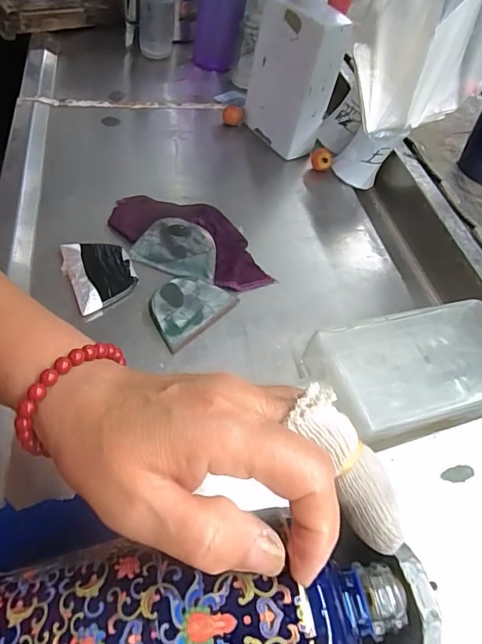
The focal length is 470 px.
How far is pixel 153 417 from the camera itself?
0.597ft

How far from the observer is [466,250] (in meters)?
0.491

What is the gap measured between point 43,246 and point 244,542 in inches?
14.66

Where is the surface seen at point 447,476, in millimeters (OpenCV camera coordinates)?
(134, 97, 344)

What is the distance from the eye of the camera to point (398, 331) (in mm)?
410

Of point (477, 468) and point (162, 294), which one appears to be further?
point (162, 294)

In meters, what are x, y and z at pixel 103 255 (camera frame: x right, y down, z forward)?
(-0.137, -0.069, 0.440)

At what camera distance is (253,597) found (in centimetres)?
19.2

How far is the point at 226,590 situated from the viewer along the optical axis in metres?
0.194

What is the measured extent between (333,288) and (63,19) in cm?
63.0

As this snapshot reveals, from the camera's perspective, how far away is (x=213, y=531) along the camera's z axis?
17.4 centimetres

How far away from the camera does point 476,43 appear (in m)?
0.398

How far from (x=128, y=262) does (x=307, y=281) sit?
18.3 centimetres

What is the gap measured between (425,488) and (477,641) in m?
0.077

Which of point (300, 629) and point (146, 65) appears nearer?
point (300, 629)

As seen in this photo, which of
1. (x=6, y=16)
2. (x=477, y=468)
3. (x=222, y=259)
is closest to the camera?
(x=477, y=468)

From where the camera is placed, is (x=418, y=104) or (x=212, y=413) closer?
(x=212, y=413)

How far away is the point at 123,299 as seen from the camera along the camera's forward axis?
426 millimetres

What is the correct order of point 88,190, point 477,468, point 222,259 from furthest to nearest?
point 88,190 > point 222,259 > point 477,468

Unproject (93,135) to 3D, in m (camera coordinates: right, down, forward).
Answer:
(-0.195, -0.247, 0.564)

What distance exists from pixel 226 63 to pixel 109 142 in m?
0.275

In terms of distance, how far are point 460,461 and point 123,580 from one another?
24.7cm

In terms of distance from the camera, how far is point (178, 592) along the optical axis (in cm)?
19.5
